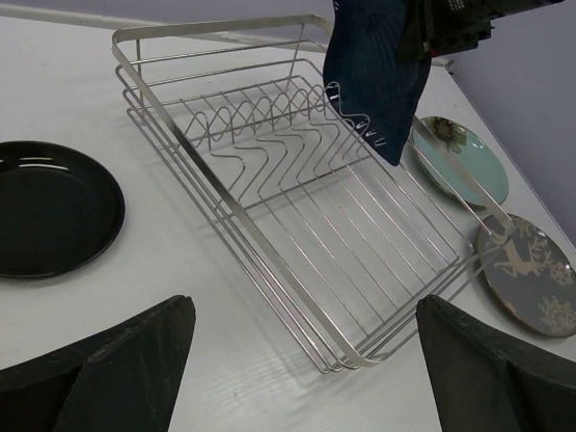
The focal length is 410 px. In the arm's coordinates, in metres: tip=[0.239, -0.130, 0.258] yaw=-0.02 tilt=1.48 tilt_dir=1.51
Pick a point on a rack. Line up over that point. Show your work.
Rack: pixel (337, 234)
Going straight down, the gripper lands at: (198, 425)
Gap right in the image ≈ 0.136 m
Gap up in the image ≈ 0.240 m
Image right, in the arm's axes = (cos(yaw), sin(yaw)) = (cos(-0.02), sin(-0.02)) = (1.000, -0.020)
Image up, in the arm's axes = (-sin(yaw), cos(yaw)) = (0.020, 1.000)
Move = gap right × image right + gap up × image up = 0.136 × (1.000, -0.020) + 0.240 × (0.020, 1.000) = (0.141, 0.237) m
Goal = tip + move = (0.239, -0.130) + (0.141, 0.237) = (0.380, 0.107) m
Length of the move = √(0.141² + 0.237²) = 0.276 m
Lined up before the move (within 0.02 m)? 0.276 ≥ 0.02, so no
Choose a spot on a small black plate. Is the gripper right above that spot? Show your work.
Small black plate: pixel (54, 201)
Going straight down, the gripper lands at: (198, 425)
Gap right in the image ≈ -0.169 m
Gap up in the image ≈ 0.188 m
Image right, in the arm's axes = (cos(yaw), sin(yaw)) = (cos(-0.02), sin(-0.02)) = (1.000, -0.020)
Image up, in the arm's axes = (-sin(yaw), cos(yaw)) = (0.020, 1.000)
Move = gap right × image right + gap up × image up = -0.169 × (1.000, -0.020) + 0.188 × (0.020, 1.000) = (-0.165, 0.191) m
Goal = tip + move = (0.239, -0.130) + (-0.165, 0.191) = (0.074, 0.061) m
Length of the move = √((-0.165)² + 0.191²) = 0.252 m
Lined up (within 0.02 m)? 0.252 ≥ 0.02, so no
